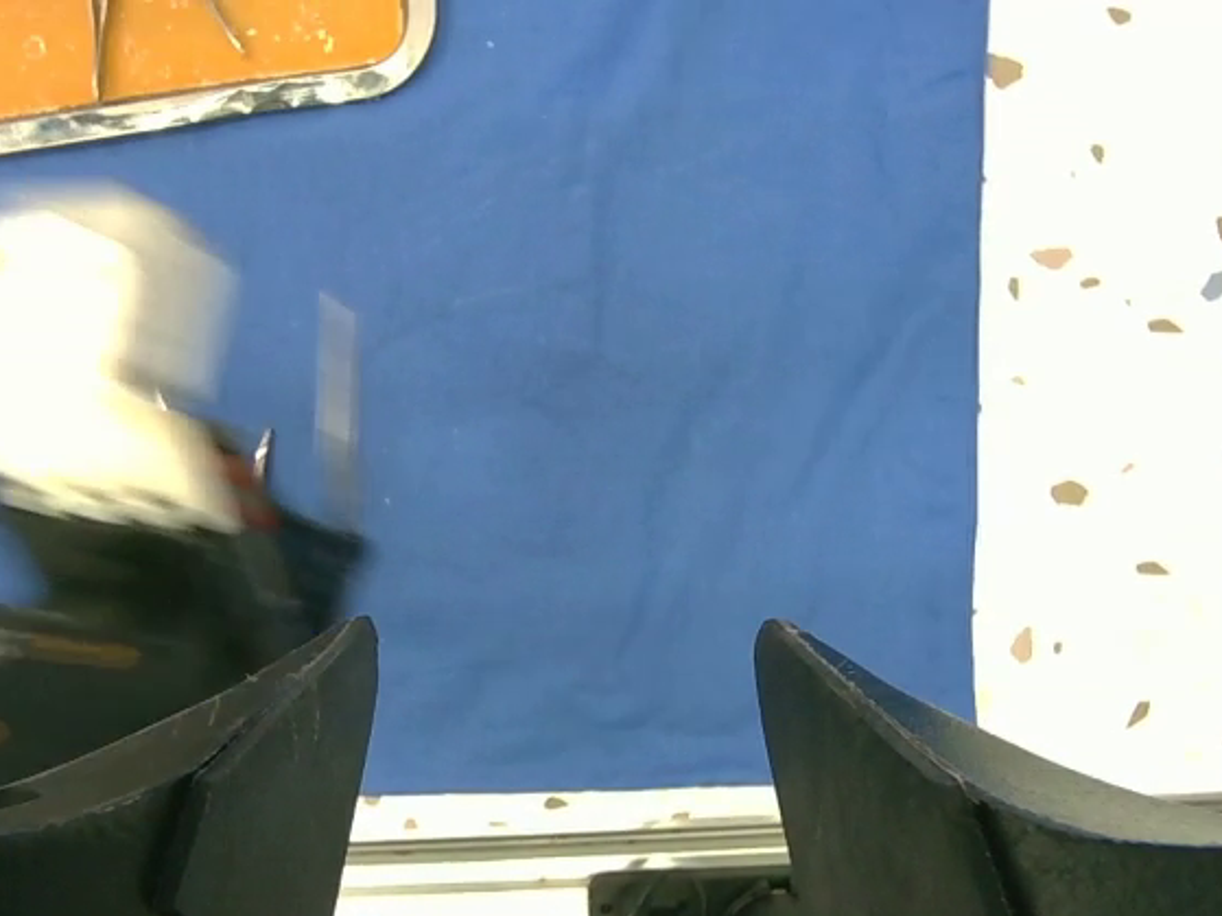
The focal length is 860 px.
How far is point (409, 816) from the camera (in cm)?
45.6
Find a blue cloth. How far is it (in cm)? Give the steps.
Position in the image: (650, 250)
Endpoints: (420, 73), (420, 790)
Apparent size = 790 - 73 = 717 px
True size ≈ 35.0 cm
Distance = focal length × true size / apparent size = 860 × 35.0 / 717 = 42.0 cm
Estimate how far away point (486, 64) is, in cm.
39.3
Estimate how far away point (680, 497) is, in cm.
41.9
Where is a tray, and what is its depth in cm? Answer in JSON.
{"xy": [114, 119], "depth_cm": 39.5}
